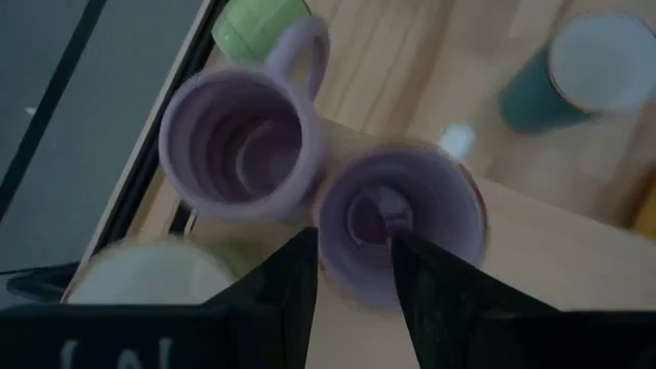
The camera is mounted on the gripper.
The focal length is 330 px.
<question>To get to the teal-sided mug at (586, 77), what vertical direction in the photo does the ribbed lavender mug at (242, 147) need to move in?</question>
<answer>Up</answer>
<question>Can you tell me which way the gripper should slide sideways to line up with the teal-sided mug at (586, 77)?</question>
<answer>Right</answer>
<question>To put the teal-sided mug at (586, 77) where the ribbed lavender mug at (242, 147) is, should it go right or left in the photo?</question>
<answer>Left</answer>
